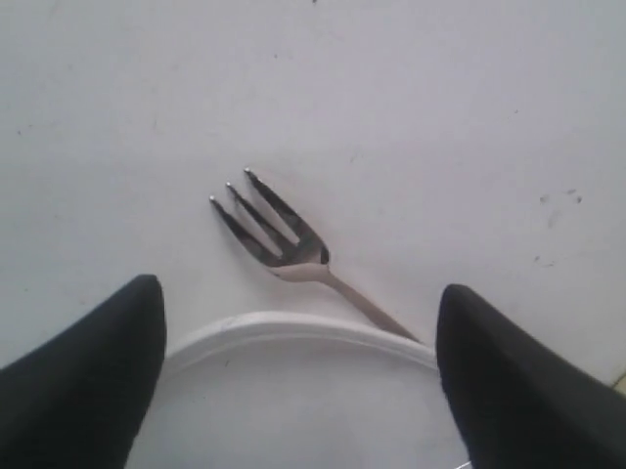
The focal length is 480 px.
Question: What depth would a depth sensor at the camera report for the spot at (x=318, y=197)?
Answer: It's about 183 mm away.

Question: Measure how far the spot at (x=512, y=349) and the spot at (x=103, y=224) are from each other.
Answer: Looks like 132 mm.

Question: What distance separates the spot at (x=225, y=124) from the camera?
Answer: Its depth is about 162 mm.

Question: Judge whether the spot at (x=511, y=275) lies more than 530 mm away from the camera. Reply YES or NO.
Answer: NO

Question: From where this photo was taken, how far away is the spot at (x=512, y=349)?
Answer: I'd say 88 mm.

Question: distance camera the spot at (x=380, y=191)
Answer: Roughly 189 mm.

